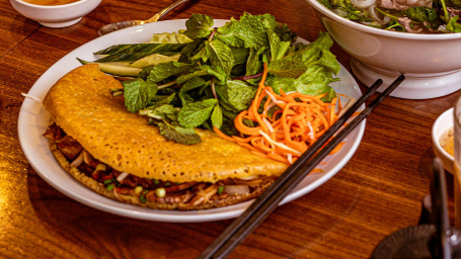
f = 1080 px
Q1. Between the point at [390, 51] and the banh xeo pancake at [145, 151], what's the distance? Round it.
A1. 9 inches

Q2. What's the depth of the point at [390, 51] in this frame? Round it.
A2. 35 inches

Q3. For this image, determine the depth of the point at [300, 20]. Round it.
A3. 41 inches

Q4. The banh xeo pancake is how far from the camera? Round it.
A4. 32 inches

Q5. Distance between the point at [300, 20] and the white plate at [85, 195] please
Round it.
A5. 13 inches

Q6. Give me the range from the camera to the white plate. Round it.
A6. 31 inches

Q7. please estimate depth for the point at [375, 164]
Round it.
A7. 34 inches

